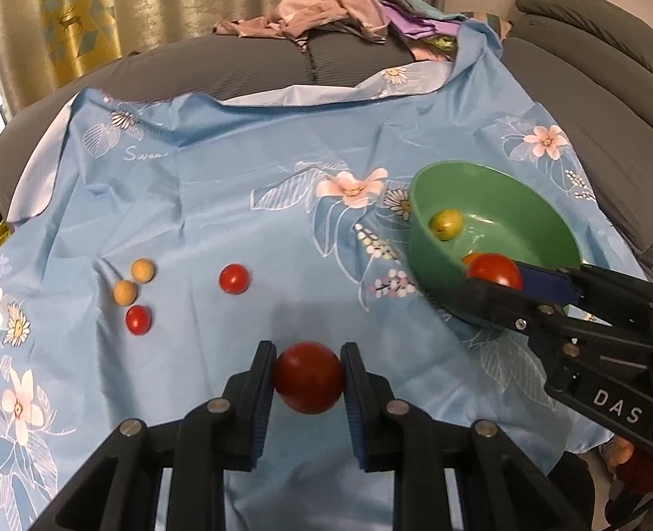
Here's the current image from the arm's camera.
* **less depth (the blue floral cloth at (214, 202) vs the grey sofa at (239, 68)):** blue floral cloth
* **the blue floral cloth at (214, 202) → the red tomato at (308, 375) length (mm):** 279
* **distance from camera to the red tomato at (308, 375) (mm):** 102
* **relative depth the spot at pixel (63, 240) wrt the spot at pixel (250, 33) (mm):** -156
